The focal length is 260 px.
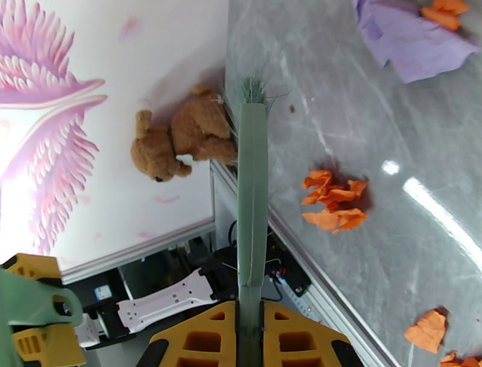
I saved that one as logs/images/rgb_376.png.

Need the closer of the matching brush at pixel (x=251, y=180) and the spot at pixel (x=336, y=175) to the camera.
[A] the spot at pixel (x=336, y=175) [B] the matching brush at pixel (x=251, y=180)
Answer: [B] the matching brush at pixel (x=251, y=180)
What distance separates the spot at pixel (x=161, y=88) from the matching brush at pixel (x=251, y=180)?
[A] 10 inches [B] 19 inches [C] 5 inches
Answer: [B] 19 inches
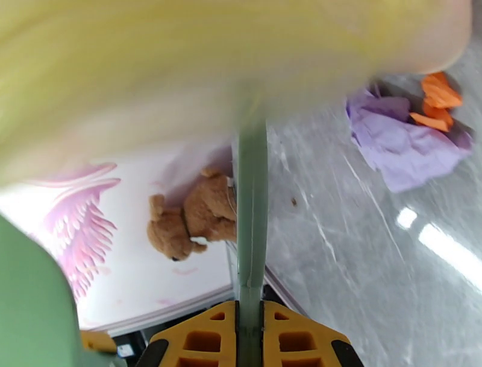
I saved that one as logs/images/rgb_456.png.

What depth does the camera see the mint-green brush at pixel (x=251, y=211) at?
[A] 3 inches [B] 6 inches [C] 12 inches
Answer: [A] 3 inches
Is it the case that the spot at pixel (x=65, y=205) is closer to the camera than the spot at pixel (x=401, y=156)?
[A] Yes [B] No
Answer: [B] No
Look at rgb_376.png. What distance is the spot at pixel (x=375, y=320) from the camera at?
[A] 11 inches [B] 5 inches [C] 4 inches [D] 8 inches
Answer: [A] 11 inches
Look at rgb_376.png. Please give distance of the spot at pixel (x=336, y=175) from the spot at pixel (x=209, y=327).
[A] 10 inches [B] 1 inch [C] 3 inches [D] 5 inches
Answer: [A] 10 inches
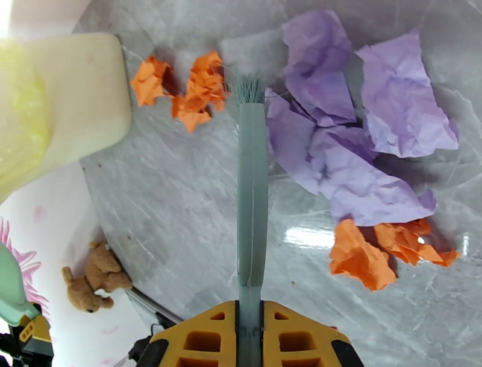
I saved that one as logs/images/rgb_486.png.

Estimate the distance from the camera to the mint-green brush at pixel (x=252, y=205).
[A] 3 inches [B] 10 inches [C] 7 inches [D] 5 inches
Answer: [A] 3 inches
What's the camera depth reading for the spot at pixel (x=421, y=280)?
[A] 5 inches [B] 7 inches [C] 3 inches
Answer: [B] 7 inches
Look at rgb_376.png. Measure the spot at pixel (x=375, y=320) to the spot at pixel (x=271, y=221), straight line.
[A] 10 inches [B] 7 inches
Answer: [A] 10 inches
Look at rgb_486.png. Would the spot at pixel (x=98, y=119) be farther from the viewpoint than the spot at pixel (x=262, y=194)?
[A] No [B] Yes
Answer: [B] Yes
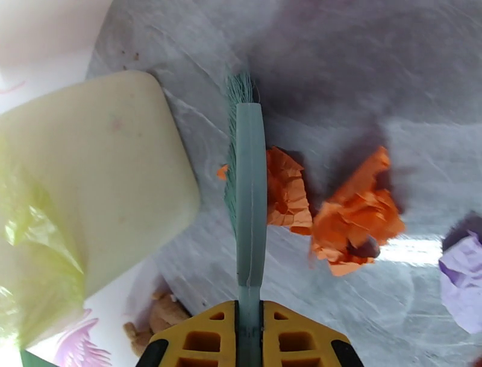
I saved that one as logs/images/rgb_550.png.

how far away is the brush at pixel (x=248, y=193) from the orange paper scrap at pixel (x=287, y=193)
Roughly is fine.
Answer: 3 inches
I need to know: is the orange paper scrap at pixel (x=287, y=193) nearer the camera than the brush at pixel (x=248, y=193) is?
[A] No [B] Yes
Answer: [A] No
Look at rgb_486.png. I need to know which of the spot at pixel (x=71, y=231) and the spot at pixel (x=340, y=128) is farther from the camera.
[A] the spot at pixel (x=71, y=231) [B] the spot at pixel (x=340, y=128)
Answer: [A] the spot at pixel (x=71, y=231)
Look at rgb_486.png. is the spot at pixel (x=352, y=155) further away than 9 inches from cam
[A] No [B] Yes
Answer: [A] No
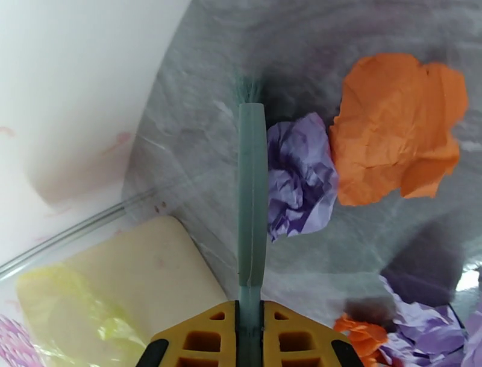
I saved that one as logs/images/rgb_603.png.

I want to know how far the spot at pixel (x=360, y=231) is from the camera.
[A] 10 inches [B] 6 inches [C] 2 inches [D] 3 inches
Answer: [B] 6 inches
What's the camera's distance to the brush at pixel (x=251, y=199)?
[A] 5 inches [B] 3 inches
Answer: [B] 3 inches
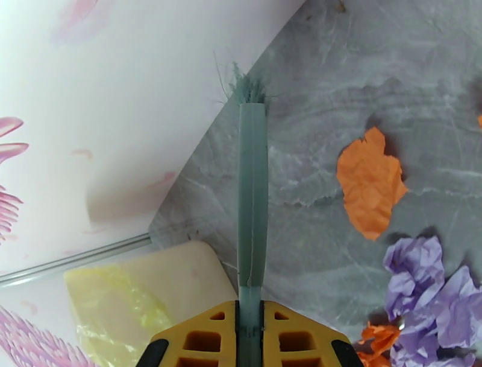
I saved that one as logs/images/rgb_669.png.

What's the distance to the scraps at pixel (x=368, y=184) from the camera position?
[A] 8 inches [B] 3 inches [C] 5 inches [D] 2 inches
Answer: [A] 8 inches
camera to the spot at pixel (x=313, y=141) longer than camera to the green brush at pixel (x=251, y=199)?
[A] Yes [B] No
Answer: [A] Yes
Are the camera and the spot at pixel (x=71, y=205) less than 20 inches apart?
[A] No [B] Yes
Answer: [B] Yes
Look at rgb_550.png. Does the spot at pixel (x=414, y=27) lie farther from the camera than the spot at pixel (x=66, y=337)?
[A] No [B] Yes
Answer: [A] No
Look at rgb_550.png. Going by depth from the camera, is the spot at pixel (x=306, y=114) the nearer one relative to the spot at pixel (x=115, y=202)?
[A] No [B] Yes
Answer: [B] Yes
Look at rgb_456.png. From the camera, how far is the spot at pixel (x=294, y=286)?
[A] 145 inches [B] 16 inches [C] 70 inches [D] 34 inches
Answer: [B] 16 inches
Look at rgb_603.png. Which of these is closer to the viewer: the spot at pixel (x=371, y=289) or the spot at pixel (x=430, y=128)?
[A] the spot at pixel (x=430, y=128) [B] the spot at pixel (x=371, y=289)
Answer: [A] the spot at pixel (x=430, y=128)
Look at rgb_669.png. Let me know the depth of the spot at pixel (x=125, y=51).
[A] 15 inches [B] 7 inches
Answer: [B] 7 inches
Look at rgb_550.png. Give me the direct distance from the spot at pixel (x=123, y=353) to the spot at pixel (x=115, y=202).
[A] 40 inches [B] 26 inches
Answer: [B] 26 inches
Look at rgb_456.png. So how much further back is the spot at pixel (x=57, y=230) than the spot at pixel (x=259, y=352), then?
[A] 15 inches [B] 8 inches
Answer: [A] 15 inches
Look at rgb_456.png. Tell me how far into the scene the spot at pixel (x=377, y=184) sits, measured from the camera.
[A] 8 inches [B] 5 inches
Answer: [A] 8 inches
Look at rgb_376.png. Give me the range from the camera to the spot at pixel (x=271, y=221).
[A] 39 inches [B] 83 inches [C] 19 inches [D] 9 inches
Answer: [C] 19 inches
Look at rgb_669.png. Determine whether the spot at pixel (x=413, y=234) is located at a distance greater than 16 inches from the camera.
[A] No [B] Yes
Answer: [A] No
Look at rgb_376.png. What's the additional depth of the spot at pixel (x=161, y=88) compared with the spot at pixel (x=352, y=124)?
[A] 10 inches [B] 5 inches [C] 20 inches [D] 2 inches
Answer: [A] 10 inches
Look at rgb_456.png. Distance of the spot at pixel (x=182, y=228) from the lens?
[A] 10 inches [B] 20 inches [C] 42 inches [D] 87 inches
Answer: [B] 20 inches
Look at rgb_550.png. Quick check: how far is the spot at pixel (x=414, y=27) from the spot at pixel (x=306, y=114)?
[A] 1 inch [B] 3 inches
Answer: [B] 3 inches
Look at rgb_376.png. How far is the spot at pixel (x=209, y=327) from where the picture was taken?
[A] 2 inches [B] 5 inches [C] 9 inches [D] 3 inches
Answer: [D] 3 inches
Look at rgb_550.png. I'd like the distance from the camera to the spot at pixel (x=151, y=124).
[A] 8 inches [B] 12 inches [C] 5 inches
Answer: [A] 8 inches
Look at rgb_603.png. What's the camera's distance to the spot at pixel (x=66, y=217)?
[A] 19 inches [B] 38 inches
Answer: [A] 19 inches
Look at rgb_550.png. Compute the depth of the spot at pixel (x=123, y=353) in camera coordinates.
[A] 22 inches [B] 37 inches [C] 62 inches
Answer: [A] 22 inches
